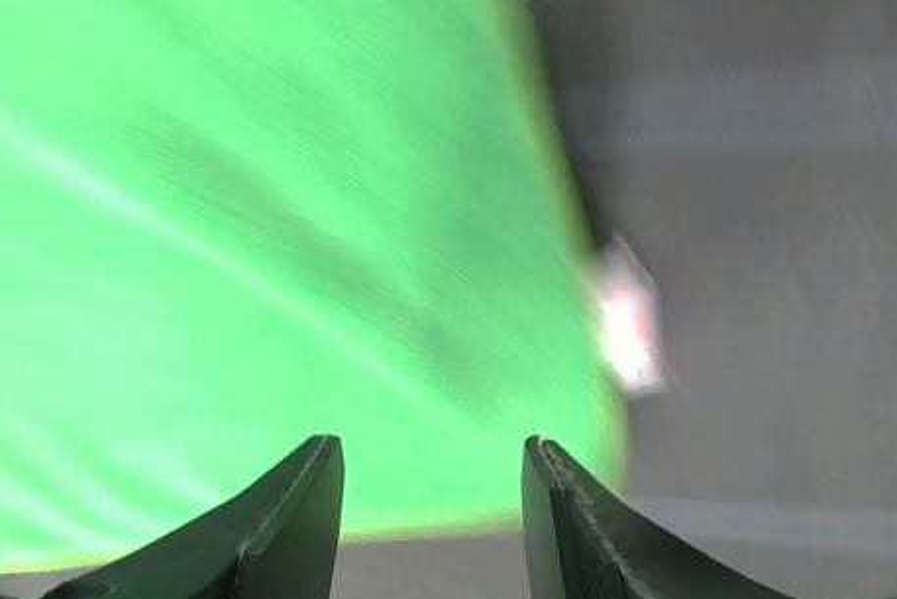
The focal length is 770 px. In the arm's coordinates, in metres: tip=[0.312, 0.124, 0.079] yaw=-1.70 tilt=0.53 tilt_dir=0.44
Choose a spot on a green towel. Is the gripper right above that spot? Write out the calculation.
Green towel: at (189, 175)
Spot straight below the gripper: (505, 330)
Offset right in the picture ~ -0.089 m
Offset up in the picture ~ 0.036 m
Picture right, in the arm's axes = (cos(yaw), sin(yaw)) = (cos(-1.70), sin(-1.70)) = (-0.129, -0.992)
Picture up, in the arm's axes = (-sin(yaw), cos(yaw)) = (0.992, -0.129)
Move = offset right * picture right + offset up * picture up = -0.089 * (-0.129, -0.992) + 0.036 * (0.992, -0.129) = (0.047, 0.084) m
Goal = tip + move = (0.312, 0.124) + (0.047, 0.084) = (0.359, 0.208) m
Length of the move = sqrt(0.047**2 + 0.084**2) = 0.096 m
Lined up (within 0.02 m)? 0.096 >= 0.02, so no
